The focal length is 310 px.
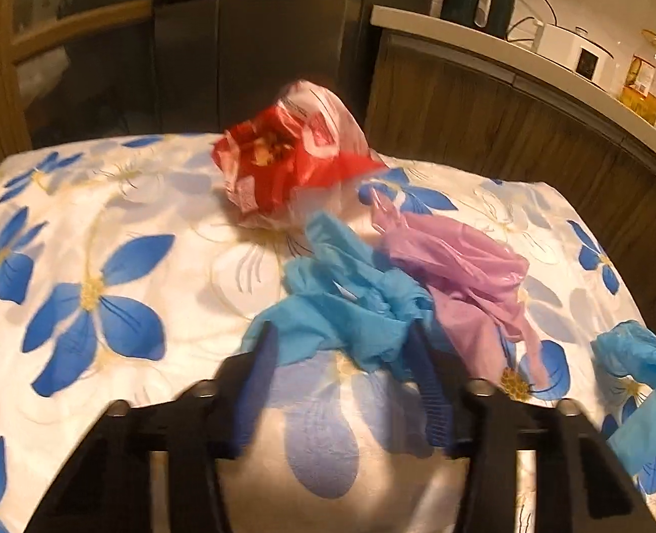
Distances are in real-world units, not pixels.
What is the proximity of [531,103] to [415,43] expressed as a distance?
28.9cm

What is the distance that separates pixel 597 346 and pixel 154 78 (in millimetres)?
1237

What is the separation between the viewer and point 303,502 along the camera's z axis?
8.7cm

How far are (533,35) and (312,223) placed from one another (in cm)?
108.8

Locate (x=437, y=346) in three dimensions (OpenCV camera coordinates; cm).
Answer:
(3.7, 2.8, 10.0)

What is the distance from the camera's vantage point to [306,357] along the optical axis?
0.414 ft

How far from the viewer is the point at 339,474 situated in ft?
0.313

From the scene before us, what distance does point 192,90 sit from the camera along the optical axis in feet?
2.480

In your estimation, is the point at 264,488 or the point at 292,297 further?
the point at 292,297

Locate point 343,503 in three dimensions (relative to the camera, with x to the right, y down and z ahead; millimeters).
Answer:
(4, 85, 88)

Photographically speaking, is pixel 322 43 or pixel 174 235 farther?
pixel 322 43

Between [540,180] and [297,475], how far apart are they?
2.493 ft

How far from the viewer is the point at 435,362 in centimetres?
9.0

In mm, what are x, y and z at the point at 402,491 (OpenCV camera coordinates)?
(26, 84, 91)

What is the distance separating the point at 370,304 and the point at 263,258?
67mm

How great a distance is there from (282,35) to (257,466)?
0.731m

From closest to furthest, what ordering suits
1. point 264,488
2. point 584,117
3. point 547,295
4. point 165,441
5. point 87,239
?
point 165,441
point 264,488
point 87,239
point 547,295
point 584,117

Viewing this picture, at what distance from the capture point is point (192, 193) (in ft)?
0.640

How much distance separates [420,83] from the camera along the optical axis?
60.1 cm

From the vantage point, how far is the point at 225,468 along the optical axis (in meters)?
0.092

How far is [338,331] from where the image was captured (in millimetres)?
128

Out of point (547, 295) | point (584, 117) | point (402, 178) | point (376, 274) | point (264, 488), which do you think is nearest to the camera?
point (264, 488)
